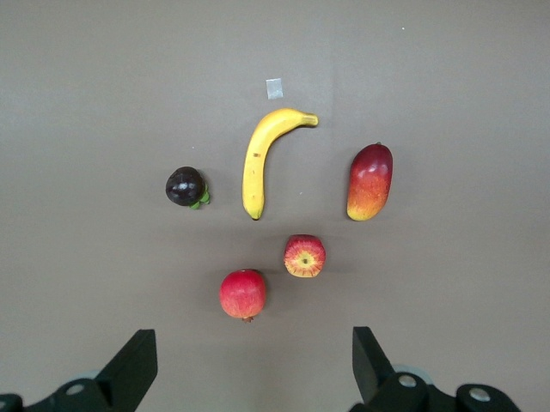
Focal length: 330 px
> How far to go forward till I'm level with the dark purple fruit in centimetres? Roughly is fine. Number only.
35
> Across and up/down, how far is the dark purple fruit from where the TCP is pointing in centimetres? Roughly is fine. Number only. Count right and up as positive.
(-13, 7)
> How far do I shift left or right to line up with the small red apple at column 304, row 251 in centimetres? Roughly is fine. Number only. Positive means right.
5
> How far away along the pointing direction is the banana from the gripper fingertips in centimetres? Roughly is fine. Number only.
36
> Report the horizontal and vertical correction that brings the gripper in line with the banana. [centimetres] Roughly is fine. Number only. Positive means right and up.
(2, 17)
> Estimate how far from the lens the small red apple at column 304, row 251 is. [centimetres] Roughly is fine. Number only.
51
